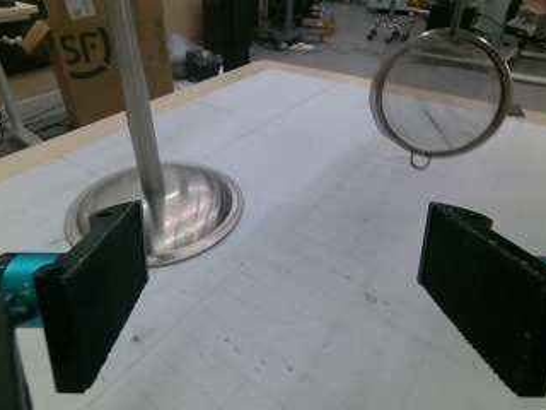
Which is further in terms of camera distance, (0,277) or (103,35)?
(103,35)

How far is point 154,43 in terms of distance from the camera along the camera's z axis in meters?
1.83

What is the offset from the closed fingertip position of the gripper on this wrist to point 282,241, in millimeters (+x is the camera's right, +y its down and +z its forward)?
(5, 21, 172)

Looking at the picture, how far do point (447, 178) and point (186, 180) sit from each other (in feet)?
0.82

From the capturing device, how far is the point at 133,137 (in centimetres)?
27.1

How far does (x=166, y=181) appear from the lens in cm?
33.3

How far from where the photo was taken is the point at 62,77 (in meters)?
1.70

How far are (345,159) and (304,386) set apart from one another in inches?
9.86

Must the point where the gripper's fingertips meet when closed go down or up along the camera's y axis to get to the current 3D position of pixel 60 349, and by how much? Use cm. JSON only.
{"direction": "down", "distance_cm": 1.9}

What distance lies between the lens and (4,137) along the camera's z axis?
1823 mm

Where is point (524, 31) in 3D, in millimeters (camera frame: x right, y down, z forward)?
(2185, -1511, 3362)

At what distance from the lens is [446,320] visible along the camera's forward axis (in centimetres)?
23.3

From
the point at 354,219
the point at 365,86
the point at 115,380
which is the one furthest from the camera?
the point at 365,86

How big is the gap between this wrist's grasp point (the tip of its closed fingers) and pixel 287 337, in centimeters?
12.7

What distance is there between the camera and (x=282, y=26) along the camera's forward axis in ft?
12.10

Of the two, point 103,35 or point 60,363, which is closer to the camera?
point 60,363

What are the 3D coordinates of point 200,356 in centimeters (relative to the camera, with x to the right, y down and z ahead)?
(-4.1, 8.5, 20.7)

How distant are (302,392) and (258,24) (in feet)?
13.09

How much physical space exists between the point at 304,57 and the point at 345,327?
3.28 m

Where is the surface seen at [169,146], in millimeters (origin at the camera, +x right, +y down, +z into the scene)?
(-116, -66, 410)

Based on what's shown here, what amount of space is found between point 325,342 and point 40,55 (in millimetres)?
2790

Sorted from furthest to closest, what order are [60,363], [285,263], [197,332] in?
1. [285,263]
2. [197,332]
3. [60,363]

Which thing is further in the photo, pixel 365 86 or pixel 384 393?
pixel 365 86

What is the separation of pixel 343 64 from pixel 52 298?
3261 mm

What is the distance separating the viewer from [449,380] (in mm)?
202

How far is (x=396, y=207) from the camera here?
32.8cm

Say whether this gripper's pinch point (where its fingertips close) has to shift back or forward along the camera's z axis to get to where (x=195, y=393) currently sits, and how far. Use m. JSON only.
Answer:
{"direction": "forward", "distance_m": 0.076}
